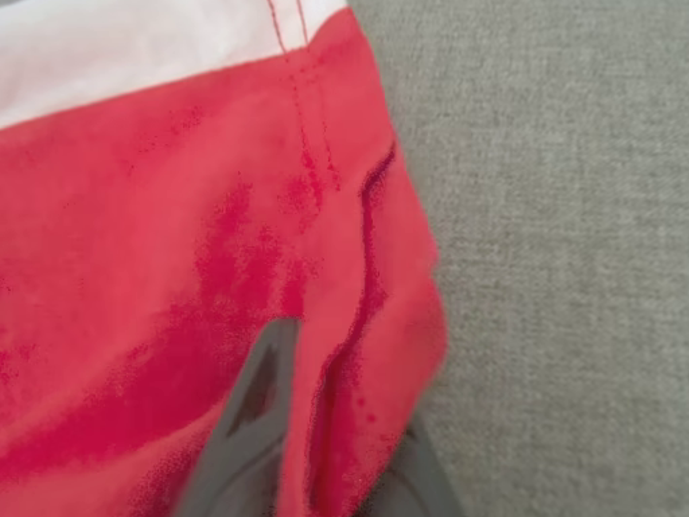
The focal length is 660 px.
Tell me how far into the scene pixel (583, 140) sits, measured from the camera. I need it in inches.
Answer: 5.1 in
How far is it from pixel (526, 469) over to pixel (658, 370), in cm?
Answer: 2.6 cm
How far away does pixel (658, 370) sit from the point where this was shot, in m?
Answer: 0.097 m
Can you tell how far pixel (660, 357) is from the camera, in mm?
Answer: 99 mm
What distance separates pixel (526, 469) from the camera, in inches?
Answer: 3.6 in
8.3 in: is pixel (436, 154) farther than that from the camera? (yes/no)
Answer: no
